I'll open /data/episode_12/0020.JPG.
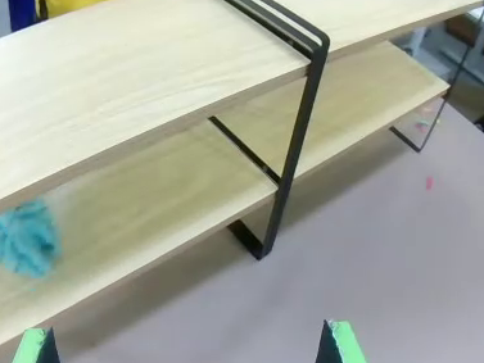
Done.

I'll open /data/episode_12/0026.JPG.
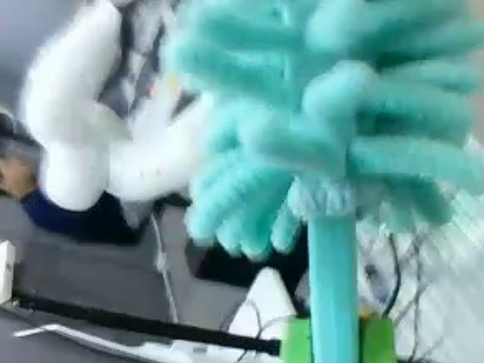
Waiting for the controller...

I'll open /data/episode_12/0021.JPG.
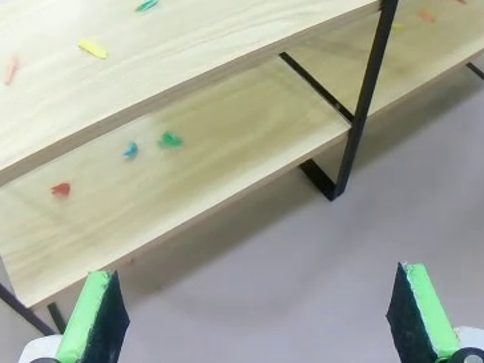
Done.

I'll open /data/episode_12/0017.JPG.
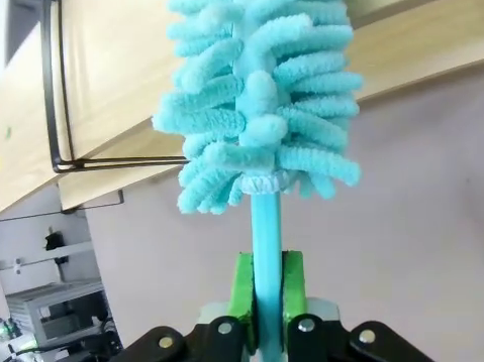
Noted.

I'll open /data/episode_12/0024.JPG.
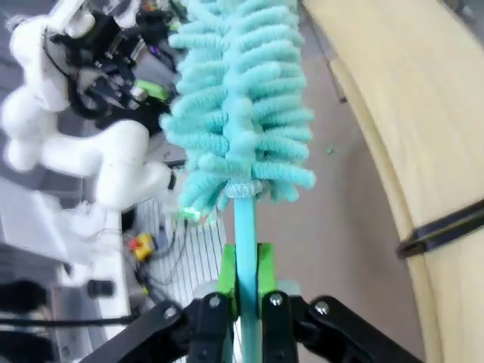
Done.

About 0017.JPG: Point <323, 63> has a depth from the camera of 110 mm.
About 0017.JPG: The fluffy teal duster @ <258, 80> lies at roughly 101 mm from the camera.
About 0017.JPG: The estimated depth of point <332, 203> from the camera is 539 mm.
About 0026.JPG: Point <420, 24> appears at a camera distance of 108 mm.
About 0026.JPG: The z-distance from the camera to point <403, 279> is 1045 mm.
